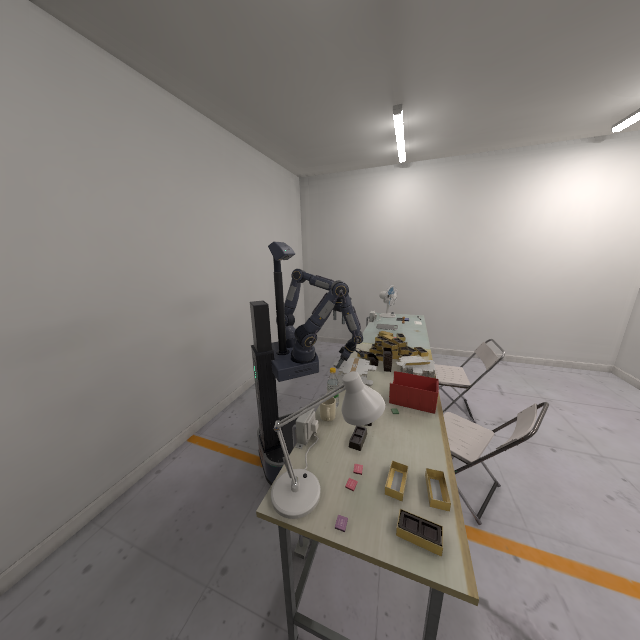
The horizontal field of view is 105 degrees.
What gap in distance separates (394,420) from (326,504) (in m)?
0.53

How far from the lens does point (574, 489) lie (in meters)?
1.60

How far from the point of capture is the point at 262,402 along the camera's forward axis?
1.55 meters

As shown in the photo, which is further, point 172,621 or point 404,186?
point 404,186

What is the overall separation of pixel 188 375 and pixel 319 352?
2.14 metres

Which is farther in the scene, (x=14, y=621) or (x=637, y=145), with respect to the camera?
(x=637, y=145)

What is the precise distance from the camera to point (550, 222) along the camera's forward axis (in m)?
2.92

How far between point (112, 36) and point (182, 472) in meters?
2.71

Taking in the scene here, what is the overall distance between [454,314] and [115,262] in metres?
3.84

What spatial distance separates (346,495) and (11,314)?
1687 mm

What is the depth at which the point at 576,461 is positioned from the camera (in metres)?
1.81

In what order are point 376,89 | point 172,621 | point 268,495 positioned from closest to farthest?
1. point 268,495
2. point 172,621
3. point 376,89

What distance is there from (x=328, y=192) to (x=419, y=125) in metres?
1.62

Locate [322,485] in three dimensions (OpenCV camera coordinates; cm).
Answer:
(0.9, 58.8, 85.8)

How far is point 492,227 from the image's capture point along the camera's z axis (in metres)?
3.12

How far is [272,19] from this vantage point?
4.038 ft

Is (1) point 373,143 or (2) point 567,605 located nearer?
(2) point 567,605

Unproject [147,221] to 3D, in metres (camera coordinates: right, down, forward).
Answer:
(-1.201, -0.686, 1.681)

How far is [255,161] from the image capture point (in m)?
2.75

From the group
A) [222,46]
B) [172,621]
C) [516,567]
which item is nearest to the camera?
[172,621]

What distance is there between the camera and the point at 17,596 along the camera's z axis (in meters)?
1.15

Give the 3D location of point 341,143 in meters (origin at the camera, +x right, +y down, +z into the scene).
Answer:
(0.235, -1.931, 2.642)

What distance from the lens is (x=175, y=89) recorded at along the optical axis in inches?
68.09
